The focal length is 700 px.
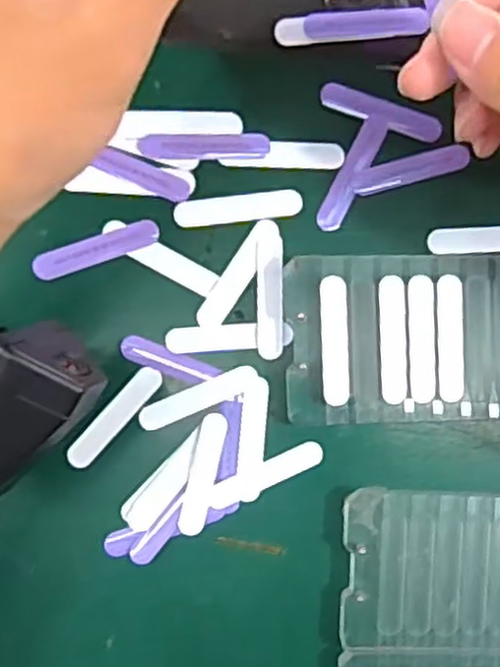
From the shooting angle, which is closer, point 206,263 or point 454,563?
point 454,563

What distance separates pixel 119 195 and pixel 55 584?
6.35 inches

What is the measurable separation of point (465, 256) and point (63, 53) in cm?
16.5

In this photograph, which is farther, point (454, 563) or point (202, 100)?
point (202, 100)

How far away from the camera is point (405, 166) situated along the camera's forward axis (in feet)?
1.00

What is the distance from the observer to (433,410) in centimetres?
28.3

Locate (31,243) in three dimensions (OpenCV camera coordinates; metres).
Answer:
(-0.085, -0.033, 0.308)

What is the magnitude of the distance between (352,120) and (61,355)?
156 millimetres

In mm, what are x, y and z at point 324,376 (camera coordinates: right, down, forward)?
(30, 18, 286)

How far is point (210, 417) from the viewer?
0.964ft

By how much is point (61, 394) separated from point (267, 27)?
17.7 centimetres

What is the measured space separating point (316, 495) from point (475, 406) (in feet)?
0.25

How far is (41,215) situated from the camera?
308 millimetres

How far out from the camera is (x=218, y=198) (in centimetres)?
30.7

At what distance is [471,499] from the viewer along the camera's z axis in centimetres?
27.6

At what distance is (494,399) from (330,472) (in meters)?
0.08

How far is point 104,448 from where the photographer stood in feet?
0.98

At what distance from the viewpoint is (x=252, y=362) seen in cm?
29.8

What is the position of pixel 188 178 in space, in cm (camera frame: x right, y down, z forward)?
(-2.3, -6.0, 30.7)

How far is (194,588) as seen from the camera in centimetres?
28.8
